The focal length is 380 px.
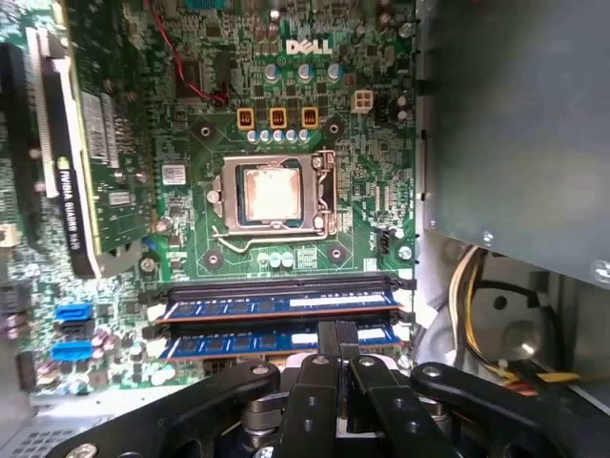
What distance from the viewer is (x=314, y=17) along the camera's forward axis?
0.702 ft

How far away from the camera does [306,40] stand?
0.706ft

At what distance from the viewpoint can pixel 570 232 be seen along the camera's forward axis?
0.396 ft

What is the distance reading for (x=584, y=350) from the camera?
236 mm

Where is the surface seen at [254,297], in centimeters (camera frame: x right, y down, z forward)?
(-3.1, 3.8, 22.4)

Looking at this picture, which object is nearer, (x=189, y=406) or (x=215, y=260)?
(x=189, y=406)

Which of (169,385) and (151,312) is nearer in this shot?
(151,312)

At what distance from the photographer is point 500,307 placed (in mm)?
257

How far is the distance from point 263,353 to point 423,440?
0.14m

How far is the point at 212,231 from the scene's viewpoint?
0.23 m

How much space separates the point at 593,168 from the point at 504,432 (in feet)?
0.26

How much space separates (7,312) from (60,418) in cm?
7.7

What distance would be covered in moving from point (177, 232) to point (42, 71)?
0.10m

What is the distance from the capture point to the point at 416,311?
0.799ft

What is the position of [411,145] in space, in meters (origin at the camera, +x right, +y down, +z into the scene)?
(0.064, -0.053, 0.227)

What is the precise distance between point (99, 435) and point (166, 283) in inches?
5.96

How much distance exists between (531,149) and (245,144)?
14.5 cm

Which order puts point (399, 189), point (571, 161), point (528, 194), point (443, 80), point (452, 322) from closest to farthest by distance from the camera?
point (571, 161) → point (528, 194) → point (443, 80) → point (399, 189) → point (452, 322)

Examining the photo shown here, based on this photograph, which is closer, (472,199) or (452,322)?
(472,199)

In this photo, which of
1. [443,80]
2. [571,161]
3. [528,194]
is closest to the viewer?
[571,161]

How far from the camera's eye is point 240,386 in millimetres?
104

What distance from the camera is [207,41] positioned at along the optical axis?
211 mm

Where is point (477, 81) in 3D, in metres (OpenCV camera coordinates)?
(0.079, -0.070, 0.172)
